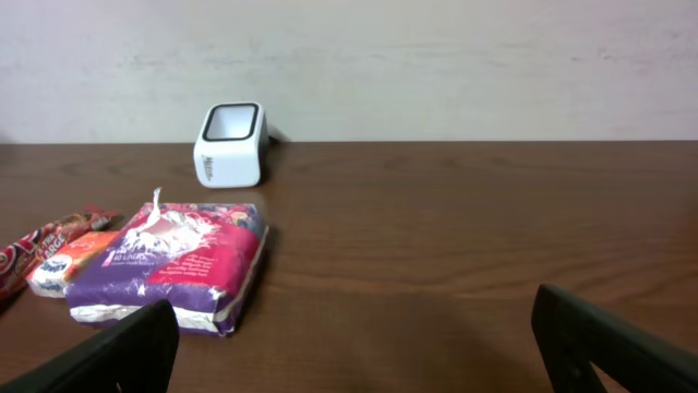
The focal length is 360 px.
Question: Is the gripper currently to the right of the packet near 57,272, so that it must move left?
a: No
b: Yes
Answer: b

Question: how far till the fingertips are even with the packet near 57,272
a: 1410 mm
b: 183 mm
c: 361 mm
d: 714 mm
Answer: b

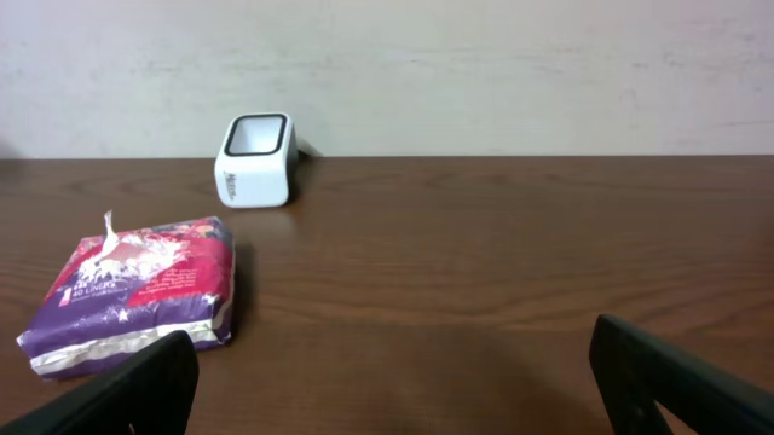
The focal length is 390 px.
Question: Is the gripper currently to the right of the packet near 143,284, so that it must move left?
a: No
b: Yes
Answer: b

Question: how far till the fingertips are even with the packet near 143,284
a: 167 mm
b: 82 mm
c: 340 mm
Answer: a

